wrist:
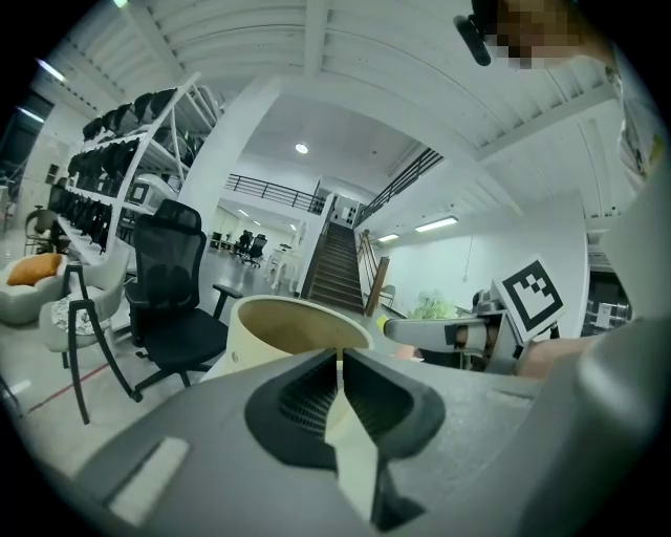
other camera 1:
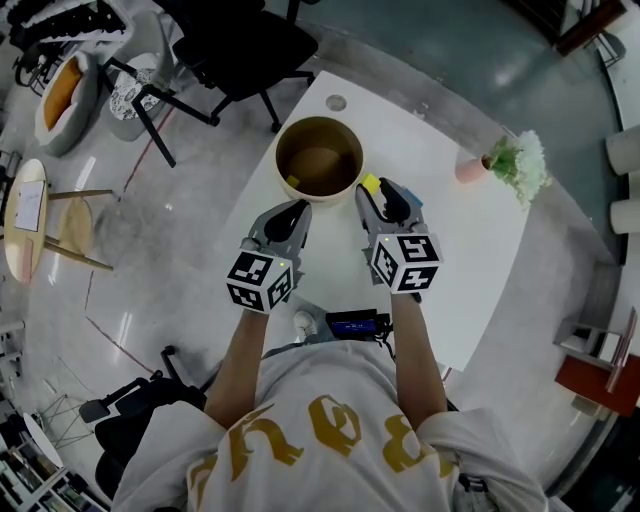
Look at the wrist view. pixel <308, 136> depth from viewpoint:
15.0 ft.
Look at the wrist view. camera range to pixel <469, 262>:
7.7 ft.
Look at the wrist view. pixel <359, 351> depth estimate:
0.3 ft.
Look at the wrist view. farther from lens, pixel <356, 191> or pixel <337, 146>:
Pixel <356, 191>.
